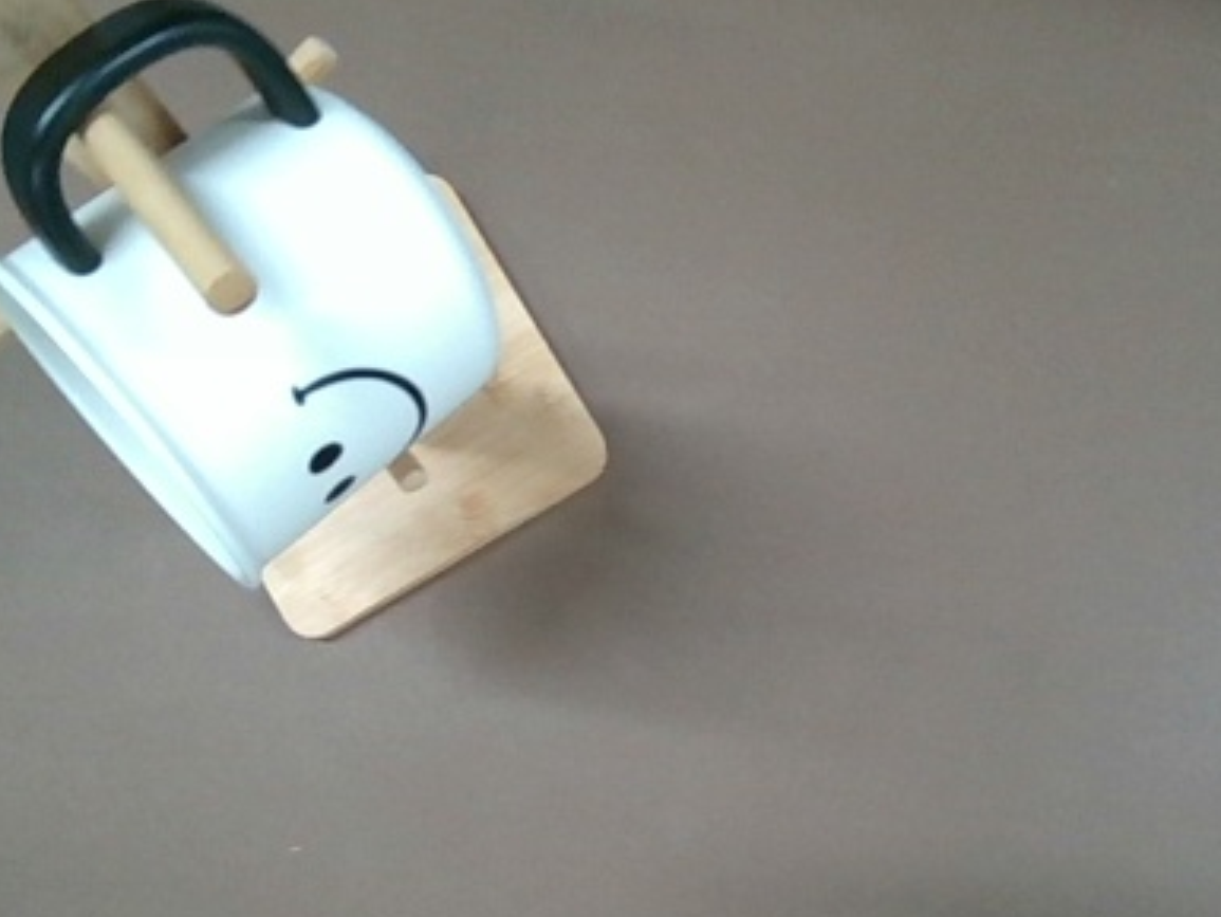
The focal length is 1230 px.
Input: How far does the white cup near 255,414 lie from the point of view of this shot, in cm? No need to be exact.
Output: 26 cm
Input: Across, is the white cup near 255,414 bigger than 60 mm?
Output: yes
